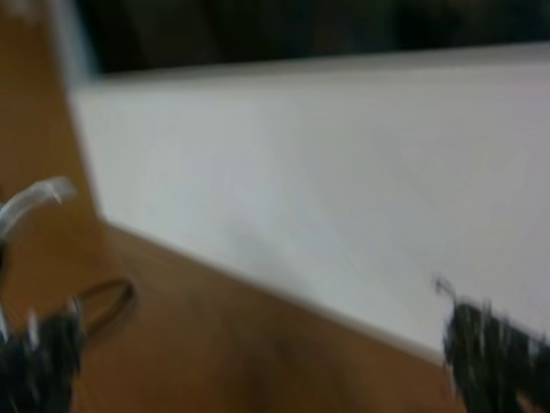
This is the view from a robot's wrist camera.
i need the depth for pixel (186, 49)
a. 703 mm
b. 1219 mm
a
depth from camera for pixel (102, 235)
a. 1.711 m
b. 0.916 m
b
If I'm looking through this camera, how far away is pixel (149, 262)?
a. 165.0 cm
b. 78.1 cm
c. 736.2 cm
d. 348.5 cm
b
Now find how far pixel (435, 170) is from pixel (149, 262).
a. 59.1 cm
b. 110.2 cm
a
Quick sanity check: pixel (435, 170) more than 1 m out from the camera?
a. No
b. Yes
a
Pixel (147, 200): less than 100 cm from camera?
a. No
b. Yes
b
